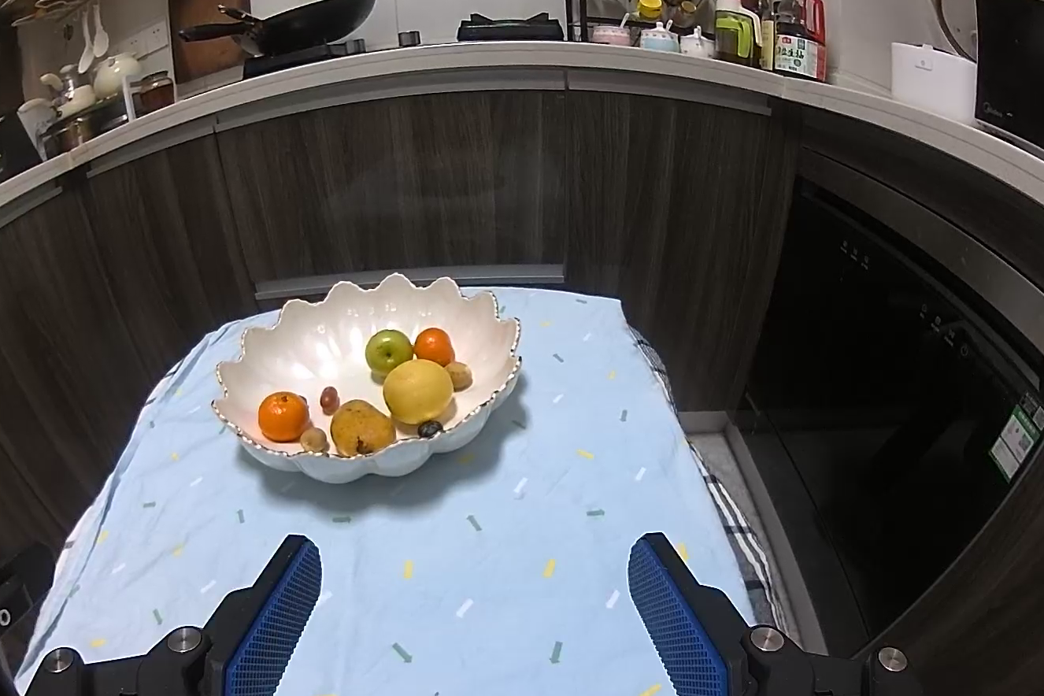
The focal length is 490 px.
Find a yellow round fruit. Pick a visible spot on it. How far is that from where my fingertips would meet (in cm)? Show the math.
Where the fingertips would meet: at (478, 544), depth ≈ 12.9 cm
Yellow round fruit: at (416, 386), depth ≈ 40.5 cm
Forward = object depth - fingertip depth = 40.5 - 12.9 = 27.6 cm
Right of the fingertips ≈ -4.9 cm
Down from the fingertips ≈ -5.6 cm
Total distance = √(forward² + right² + down²) = √(27.6² + (-4.9)² + (-5.6)²) = 28.6 cm
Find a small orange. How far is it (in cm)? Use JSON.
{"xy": [280, 415], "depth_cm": 40.1}
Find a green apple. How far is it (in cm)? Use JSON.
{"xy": [390, 347], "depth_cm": 46.2}
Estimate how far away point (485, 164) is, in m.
0.71
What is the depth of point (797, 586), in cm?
69.2
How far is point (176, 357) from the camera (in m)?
0.96
